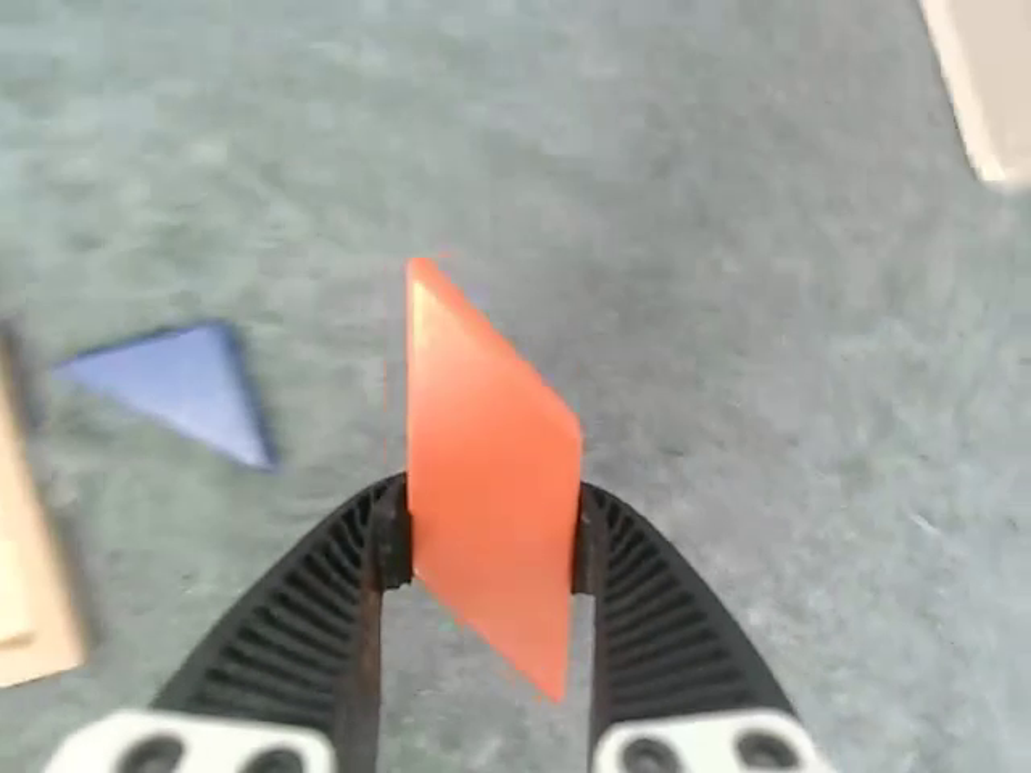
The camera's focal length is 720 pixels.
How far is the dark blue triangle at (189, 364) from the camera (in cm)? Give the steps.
Physical span: about 3.2 cm
Endpoints: (162, 421), (211, 321)
Apparent span = sqrt((211 - 162)^2 + (421 - 321)^2) = 111 px
Depth = focal length * physical span / apparent span = 720 * 3.2 / 111 = 20.8 cm
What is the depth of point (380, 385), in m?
0.230
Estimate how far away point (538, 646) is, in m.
0.133
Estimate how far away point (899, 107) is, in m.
0.258
